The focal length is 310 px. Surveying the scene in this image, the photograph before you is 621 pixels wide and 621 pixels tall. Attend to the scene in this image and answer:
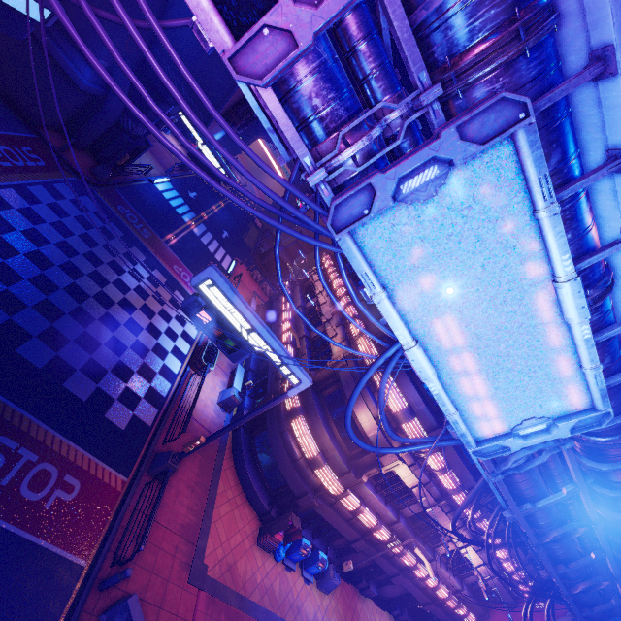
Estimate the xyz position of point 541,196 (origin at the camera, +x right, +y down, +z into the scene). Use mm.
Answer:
(3424, -1687, 4594)

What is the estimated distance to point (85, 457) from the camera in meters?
10.4

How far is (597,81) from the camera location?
471cm

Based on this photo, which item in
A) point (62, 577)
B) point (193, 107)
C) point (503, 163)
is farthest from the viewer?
point (193, 107)

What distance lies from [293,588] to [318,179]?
18580mm

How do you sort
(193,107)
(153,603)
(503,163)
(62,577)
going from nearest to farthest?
1. (503,163)
2. (62,577)
3. (153,603)
4. (193,107)

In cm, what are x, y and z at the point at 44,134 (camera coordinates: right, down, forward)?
(-1516, -1002, 1767)

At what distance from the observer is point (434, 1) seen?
422cm

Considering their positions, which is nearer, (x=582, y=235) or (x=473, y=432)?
(x=582, y=235)

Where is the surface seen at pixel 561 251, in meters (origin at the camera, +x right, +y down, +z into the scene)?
(4.03, -0.94, 4.99)

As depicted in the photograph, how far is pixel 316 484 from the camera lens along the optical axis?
15719 millimetres

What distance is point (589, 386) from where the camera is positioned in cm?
646

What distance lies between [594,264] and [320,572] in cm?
1953

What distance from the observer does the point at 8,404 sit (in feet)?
30.6

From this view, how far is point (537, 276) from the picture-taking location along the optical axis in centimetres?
538

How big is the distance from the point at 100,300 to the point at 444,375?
15328 millimetres

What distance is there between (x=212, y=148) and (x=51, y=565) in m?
20.8

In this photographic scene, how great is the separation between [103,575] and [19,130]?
20889 millimetres

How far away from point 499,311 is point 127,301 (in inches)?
665

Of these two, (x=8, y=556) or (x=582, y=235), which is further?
(x=8, y=556)

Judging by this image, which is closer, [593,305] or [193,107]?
[593,305]

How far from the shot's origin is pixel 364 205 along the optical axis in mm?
4887

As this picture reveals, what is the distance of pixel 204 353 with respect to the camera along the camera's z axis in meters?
18.0
